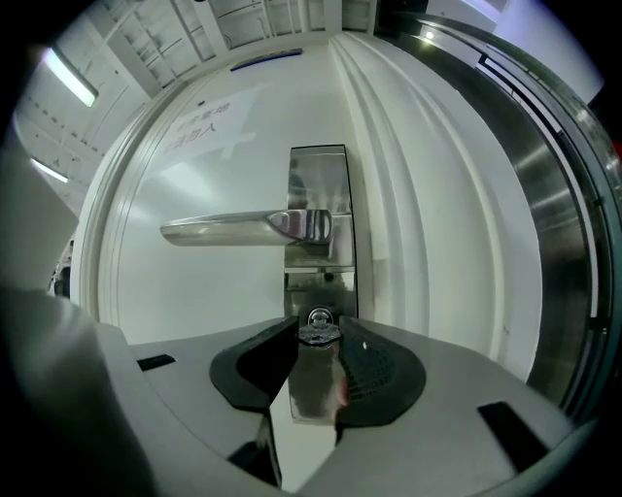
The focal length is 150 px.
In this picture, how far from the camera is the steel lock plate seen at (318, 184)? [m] Around 0.150 metres
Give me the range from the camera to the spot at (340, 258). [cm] Around 13.0 centimetres
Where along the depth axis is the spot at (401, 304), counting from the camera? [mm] Around 98 millimetres
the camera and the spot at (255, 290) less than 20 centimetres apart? Yes
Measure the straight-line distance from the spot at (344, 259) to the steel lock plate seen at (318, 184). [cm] Around 8.4 centimetres
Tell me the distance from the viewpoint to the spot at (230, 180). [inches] Around 6.9 inches
